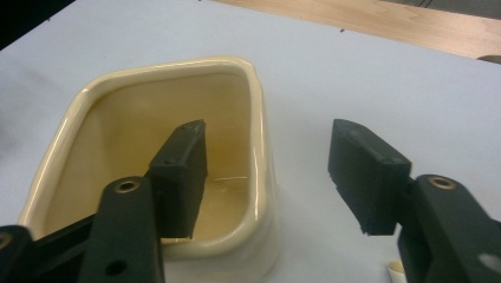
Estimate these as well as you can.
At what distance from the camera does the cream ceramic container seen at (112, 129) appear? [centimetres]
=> 12.3 cm
